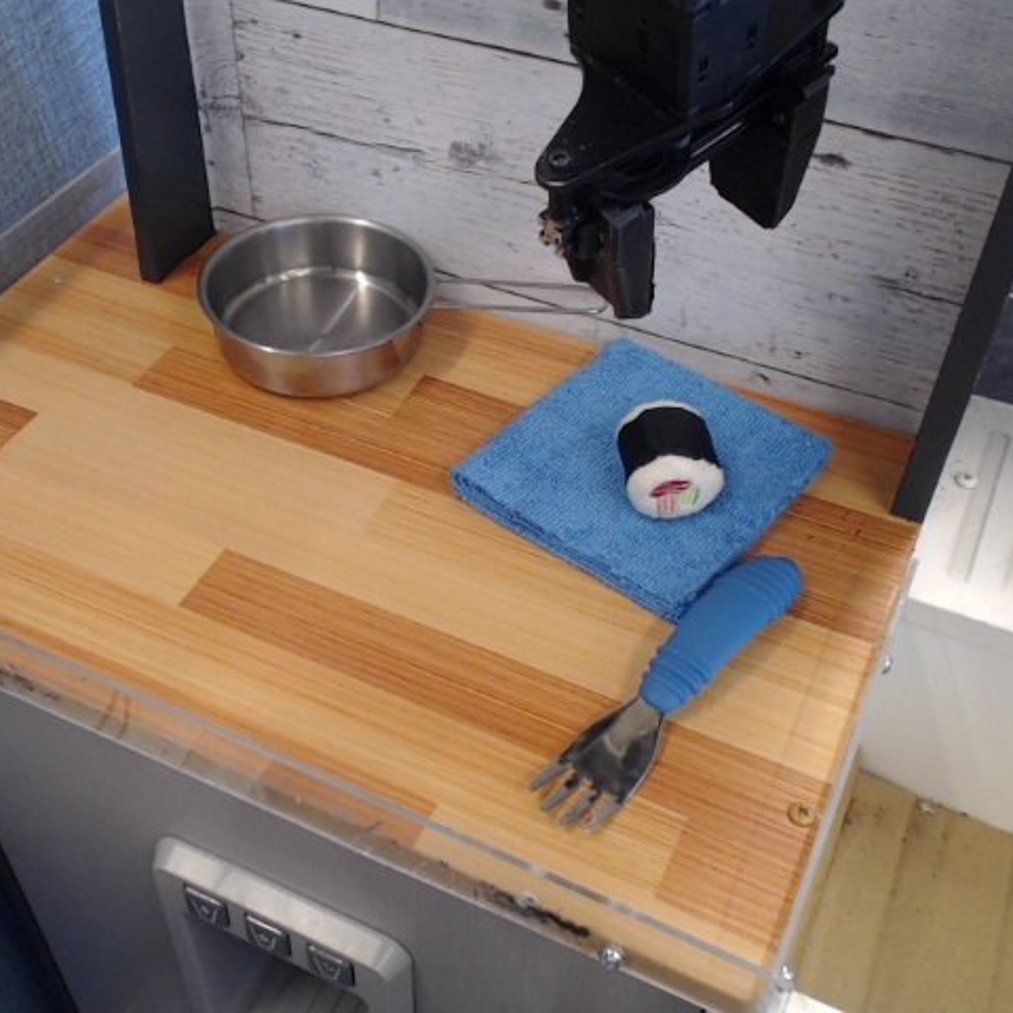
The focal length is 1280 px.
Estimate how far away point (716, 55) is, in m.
0.316
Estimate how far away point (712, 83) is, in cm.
32.3
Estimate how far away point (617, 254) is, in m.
0.345
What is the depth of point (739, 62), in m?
0.325
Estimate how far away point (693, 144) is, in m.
0.350
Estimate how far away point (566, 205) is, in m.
0.335
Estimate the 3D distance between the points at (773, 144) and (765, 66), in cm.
3.6
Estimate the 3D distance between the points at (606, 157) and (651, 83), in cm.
2.3
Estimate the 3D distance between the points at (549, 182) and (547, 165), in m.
0.006
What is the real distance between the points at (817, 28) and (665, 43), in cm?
5.8
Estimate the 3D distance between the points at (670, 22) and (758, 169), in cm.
8.7
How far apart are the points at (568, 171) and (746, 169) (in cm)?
8.8
